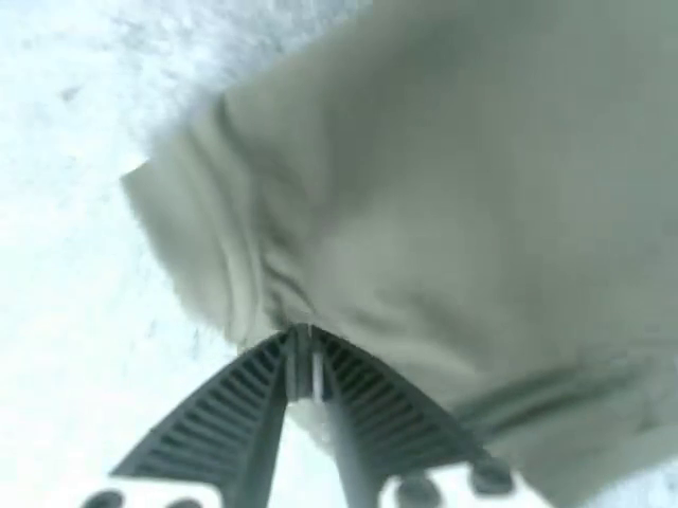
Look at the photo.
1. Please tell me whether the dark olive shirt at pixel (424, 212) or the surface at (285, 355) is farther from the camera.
the dark olive shirt at pixel (424, 212)
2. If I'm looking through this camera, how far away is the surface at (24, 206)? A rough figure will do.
17 cm
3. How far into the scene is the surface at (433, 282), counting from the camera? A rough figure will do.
16 cm
